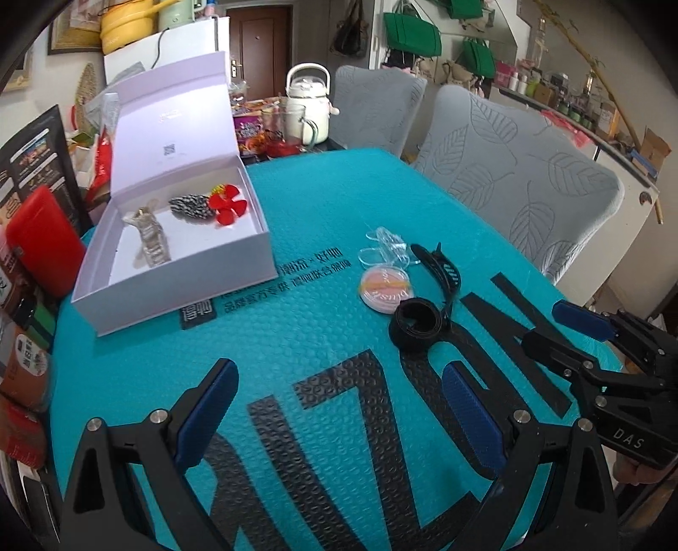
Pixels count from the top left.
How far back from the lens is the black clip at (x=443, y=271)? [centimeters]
about 25 centimeters
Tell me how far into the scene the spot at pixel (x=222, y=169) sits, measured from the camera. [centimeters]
about 34 centimeters
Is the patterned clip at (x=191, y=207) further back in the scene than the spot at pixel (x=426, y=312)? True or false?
true
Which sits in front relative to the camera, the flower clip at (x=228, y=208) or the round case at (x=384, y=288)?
the round case
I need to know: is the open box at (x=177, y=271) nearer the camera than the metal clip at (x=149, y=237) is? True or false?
true
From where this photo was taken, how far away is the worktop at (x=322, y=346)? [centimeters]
about 21 centimeters
